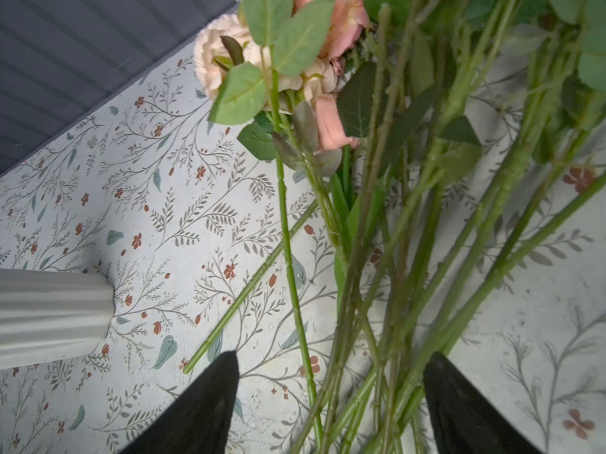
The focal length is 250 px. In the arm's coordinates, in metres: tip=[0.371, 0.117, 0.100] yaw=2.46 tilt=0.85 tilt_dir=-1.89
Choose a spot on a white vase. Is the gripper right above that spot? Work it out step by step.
White vase: at (46, 313)
Where the gripper would land: (375, 341)
Gap right in the picture ≈ -0.289 m
Gap up in the picture ≈ 0.017 m
Picture right, in the arm's axes = (cos(yaw), sin(yaw)) = (cos(2.46), sin(2.46)) = (-0.777, 0.630)
Picture up, in the arm's axes = (-sin(yaw), cos(yaw)) = (-0.630, -0.777)
Move = gap right * picture right + gap up * picture up = -0.289 * (-0.777, 0.630) + 0.017 * (-0.630, -0.777) = (0.214, -0.195) m
Target = tip + move = (0.371, 0.117) + (0.214, -0.195) = (0.585, -0.078) m
Distance to move = sqrt(0.214^2 + (-0.195)^2) = 0.290 m
Lined up (within 0.02 m)? 0.290 >= 0.02, so no
